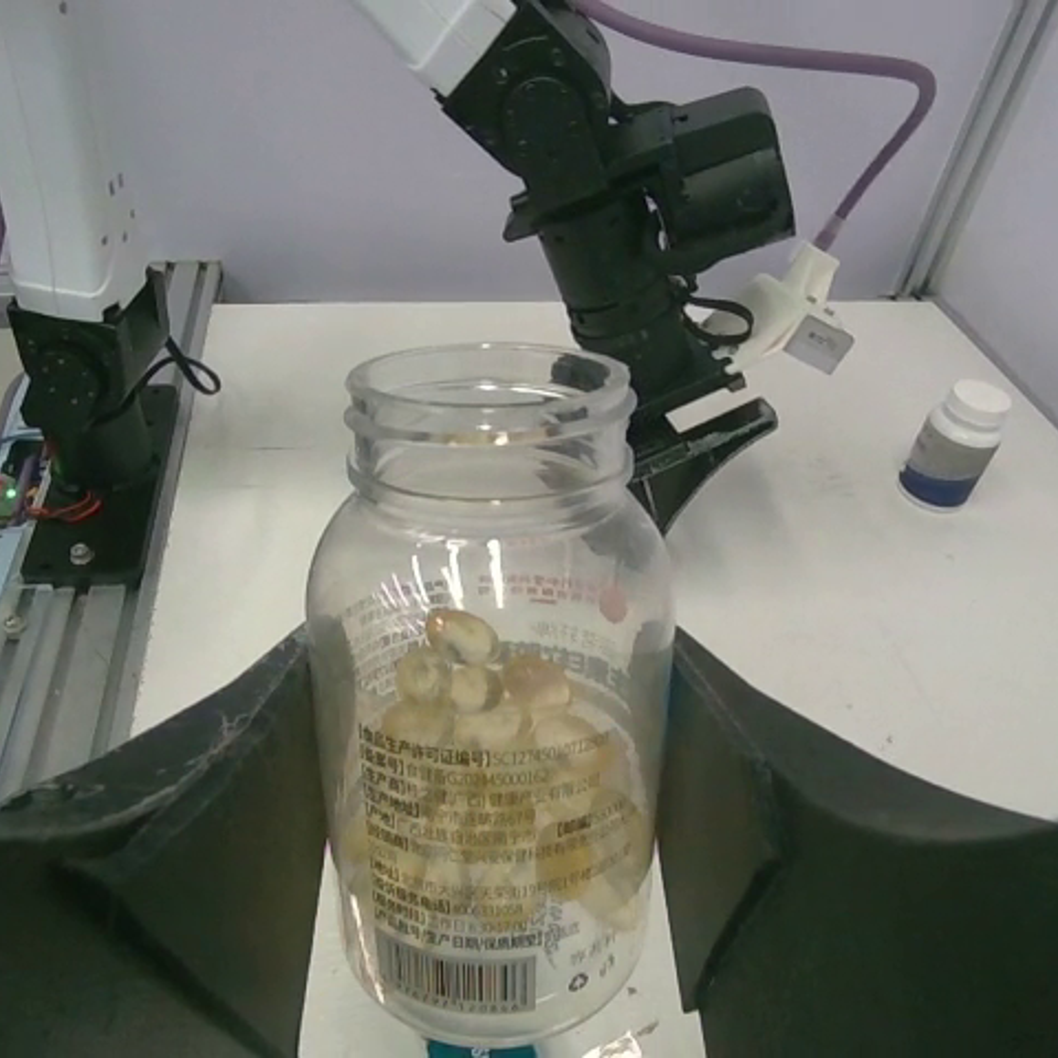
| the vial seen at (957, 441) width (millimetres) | 51 |
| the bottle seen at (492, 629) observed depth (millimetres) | 104 |
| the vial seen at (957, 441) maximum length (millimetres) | 93 |
